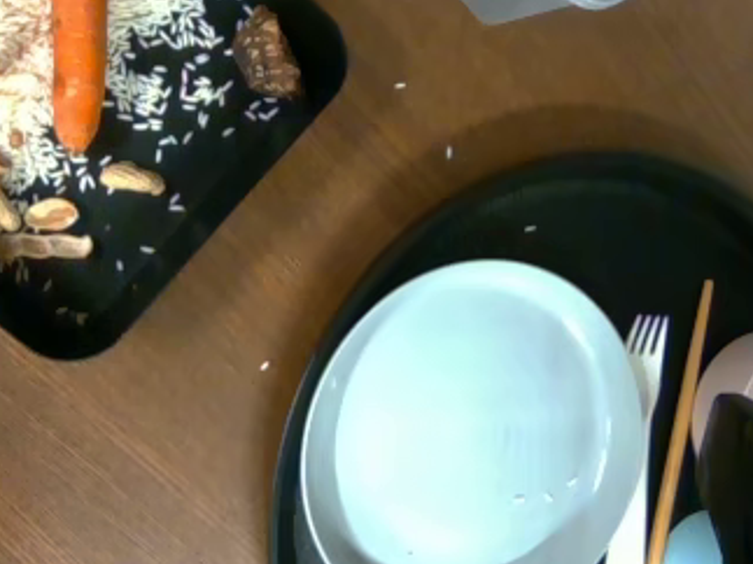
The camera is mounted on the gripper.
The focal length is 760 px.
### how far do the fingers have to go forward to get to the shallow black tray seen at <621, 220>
29.6 cm

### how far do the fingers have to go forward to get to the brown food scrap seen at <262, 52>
26.0 cm

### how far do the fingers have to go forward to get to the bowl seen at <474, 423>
22.4 cm

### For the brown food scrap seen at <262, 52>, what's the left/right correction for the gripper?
3.6 cm to the left

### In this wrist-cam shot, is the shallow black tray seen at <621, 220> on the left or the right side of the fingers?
Right

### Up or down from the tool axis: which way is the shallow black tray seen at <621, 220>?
Down

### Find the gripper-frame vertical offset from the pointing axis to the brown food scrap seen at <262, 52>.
3.0 cm down

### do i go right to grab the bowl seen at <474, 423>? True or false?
True

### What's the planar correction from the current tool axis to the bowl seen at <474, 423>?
6.9 cm to the right, then 21.8 cm down

